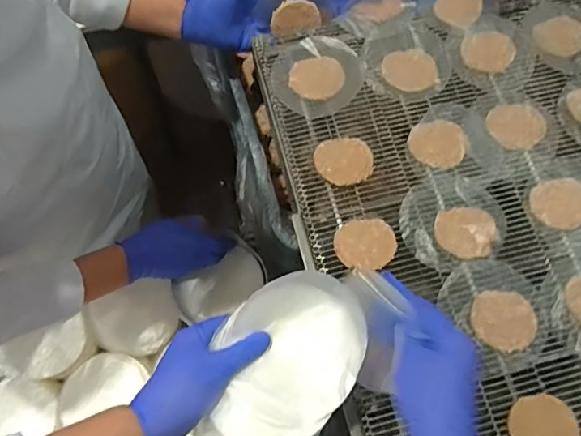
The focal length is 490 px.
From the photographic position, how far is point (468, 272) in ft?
1.887

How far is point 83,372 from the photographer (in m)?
0.727

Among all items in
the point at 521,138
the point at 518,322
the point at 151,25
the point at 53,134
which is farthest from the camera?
the point at 151,25

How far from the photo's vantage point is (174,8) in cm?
70.2

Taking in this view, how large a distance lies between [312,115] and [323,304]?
0.280 m

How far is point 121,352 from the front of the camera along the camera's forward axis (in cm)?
74.5

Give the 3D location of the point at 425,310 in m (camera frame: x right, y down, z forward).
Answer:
(0.116, 0.080, 0.423)

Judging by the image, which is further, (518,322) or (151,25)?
(151,25)

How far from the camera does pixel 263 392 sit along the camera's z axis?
0.428 meters

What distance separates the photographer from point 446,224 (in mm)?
591

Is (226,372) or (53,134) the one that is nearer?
(226,372)

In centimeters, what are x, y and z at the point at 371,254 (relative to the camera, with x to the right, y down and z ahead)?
(9.5, 4.2, 57.7)

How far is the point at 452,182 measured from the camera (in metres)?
0.613

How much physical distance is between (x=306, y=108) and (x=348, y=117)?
0.056 meters

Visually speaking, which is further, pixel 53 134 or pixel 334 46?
pixel 334 46

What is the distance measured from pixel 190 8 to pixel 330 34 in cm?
19.9

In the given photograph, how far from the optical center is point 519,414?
0.528 meters

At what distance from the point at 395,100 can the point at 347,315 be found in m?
0.322

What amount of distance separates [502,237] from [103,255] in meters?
0.493

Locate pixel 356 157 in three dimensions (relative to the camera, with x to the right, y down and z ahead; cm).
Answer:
(8.2, -7.6, 61.6)

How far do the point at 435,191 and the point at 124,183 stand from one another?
1.515 ft

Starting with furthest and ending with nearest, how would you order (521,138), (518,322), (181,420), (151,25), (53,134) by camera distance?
(151,25)
(521,138)
(518,322)
(53,134)
(181,420)

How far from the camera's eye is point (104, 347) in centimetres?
74.4
